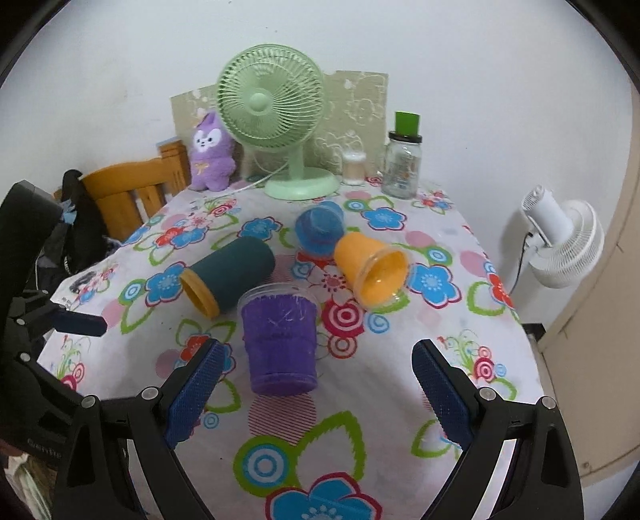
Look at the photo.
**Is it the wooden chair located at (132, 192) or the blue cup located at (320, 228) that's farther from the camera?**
The wooden chair.

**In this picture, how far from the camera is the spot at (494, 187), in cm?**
About 55.7 centimetres.

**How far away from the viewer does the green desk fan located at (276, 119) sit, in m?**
About 0.357 metres.

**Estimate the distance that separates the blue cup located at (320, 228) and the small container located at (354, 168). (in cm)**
About 27.9 centimetres.

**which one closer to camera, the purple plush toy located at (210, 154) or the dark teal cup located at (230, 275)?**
The dark teal cup.

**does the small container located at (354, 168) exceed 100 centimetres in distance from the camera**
No.

